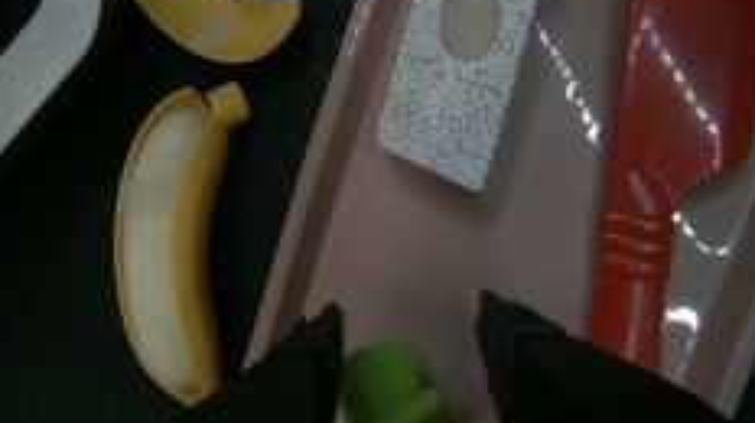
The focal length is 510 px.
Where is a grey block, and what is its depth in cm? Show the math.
Pixel: (460, 60)
Edge pixels: (411, 7), (524, 39)
Apparent span = √((524 - 411)² + (39 - 7)²) = 117 px
Actual span ≈ 3.6 cm
Distance = focal length × actual span / apparent span = 510 × 3.6 / 117 = 15.7 cm
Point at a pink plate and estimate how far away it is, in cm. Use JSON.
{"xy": [535, 248], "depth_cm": 17.5}
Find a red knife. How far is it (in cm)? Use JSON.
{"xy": [665, 144], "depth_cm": 15.6}
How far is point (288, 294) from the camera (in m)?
0.186
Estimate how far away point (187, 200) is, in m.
0.183
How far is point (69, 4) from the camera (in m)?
0.178
